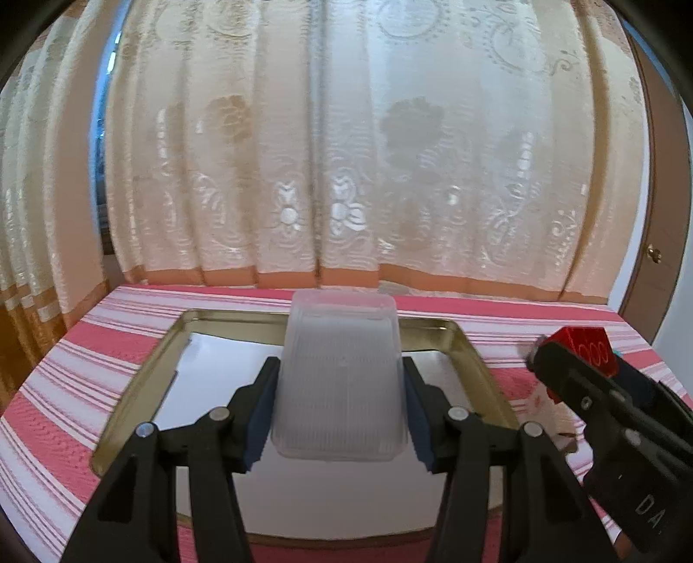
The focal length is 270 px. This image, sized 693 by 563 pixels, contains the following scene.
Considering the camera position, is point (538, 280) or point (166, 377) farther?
point (538, 280)

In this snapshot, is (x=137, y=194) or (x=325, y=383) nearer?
(x=325, y=383)

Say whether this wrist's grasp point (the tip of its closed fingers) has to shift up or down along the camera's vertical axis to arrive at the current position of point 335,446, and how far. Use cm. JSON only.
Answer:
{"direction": "down", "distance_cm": 2.1}

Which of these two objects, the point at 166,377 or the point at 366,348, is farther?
the point at 166,377

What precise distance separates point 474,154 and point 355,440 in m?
0.382

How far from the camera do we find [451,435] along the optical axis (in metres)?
0.069

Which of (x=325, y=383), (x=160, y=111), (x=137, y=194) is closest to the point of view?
(x=325, y=383)

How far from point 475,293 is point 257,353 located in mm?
374

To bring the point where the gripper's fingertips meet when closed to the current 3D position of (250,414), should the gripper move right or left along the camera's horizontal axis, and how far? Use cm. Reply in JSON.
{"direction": "left", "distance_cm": 2.8}

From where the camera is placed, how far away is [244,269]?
39.4 centimetres

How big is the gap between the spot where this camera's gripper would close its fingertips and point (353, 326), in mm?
24

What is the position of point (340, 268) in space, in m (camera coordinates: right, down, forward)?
(0.002, -0.041, 0.389)

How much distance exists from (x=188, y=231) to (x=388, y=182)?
312 mm

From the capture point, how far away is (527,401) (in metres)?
0.217

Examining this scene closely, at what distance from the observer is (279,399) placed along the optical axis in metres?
0.097

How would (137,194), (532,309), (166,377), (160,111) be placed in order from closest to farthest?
(166,377) < (160,111) < (137,194) < (532,309)

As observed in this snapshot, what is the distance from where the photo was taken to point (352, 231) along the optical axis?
1.159 ft

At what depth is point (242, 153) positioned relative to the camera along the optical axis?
12.19 inches

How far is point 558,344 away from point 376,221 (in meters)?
0.301

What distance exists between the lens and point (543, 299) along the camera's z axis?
1.417ft

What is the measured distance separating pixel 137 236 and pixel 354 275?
0.378 meters

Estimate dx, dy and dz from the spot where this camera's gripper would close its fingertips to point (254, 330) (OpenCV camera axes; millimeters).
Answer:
(-87, 0, 133)

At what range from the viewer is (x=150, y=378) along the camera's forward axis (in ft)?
0.574

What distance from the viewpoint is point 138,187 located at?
0.977ft

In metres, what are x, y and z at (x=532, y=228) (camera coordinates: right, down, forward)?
(0.331, -0.116, 0.353)

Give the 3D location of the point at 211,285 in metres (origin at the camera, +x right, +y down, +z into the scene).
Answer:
(-0.210, -0.018, 0.402)

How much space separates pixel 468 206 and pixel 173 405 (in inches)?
17.03
